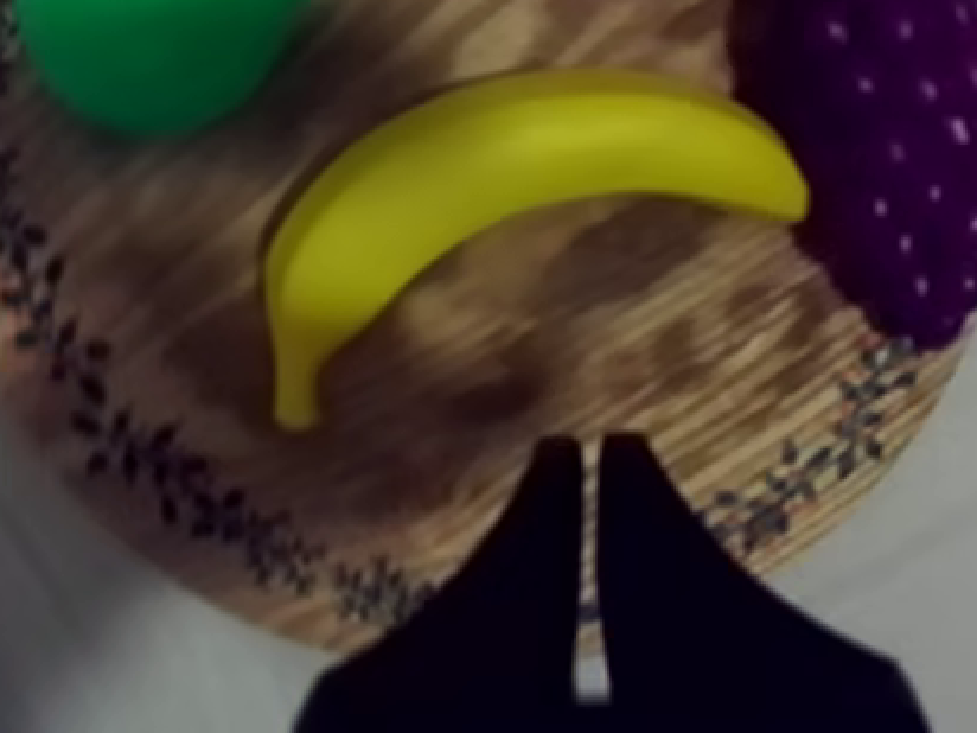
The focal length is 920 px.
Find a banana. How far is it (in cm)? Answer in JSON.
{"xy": [522, 143], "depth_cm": 21.3}
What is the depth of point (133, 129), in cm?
19.1
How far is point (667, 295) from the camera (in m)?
0.27
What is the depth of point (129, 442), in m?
0.23
